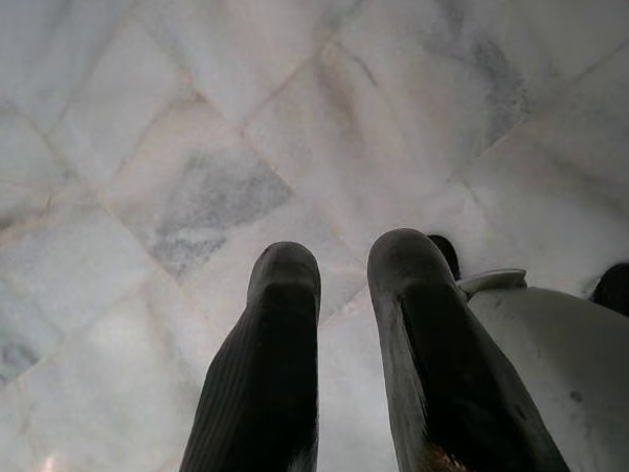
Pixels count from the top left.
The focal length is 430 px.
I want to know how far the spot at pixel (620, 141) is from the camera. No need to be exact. about 58 cm
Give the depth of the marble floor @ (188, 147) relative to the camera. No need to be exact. about 69 cm
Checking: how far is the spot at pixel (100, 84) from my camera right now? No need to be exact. about 71 cm
